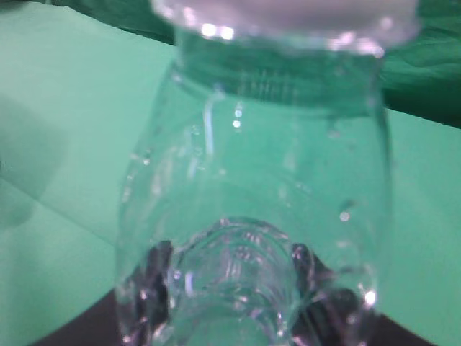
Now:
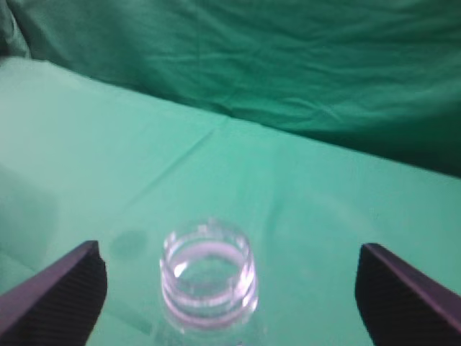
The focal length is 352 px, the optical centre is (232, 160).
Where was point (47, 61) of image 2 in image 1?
[66, 7]
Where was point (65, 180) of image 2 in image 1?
[77, 116]
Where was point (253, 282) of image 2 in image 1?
moved
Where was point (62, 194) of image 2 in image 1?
[72, 129]
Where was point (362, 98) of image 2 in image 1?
[409, 51]
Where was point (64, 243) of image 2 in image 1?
[71, 175]
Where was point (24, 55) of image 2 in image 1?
[44, 2]
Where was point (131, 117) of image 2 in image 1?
[151, 63]
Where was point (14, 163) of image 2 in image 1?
[24, 97]
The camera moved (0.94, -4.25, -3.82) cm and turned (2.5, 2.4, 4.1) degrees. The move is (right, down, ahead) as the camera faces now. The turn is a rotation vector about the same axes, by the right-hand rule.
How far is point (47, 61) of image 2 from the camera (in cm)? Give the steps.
In image 1: (66, 7)
Lens distortion: small
Corrected for the turn = (66, 7) rotated by (-2.5, -2.4, -4.1) degrees = (41, 35)
Parallax in y = 35 − 61 = -26 px
Pixels from centre = 35 − 160 = -125 px
Depth = (focal length × move down − pixels from centre × move ahead) / parallax = (352 × (-4.25) − (-125) × (-3.82)) / (-26) = (-1496 − 477.5) / (-26) = -1973.5 / (-26) = 75.9 cm
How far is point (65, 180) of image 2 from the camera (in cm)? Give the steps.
In image 1: (77, 116)
Lens distortion: small
Corrected for the turn = (77, 116) rotated by (-2.5, -2.4, -4.1) degrees = (57, 143)
Parallax in y = 143 − 180 = -37 px
Pixels from centre = 143 − 160 = -17 px
Depth = (focal length × move down − pixels from centre × move ahead) / parallax = (352 × (-4.25) − (-17) × (-3.82)) / (-37) = (-1496 − 64.94) / (-37) = -1560.94 / (-37) = 42.2 cm
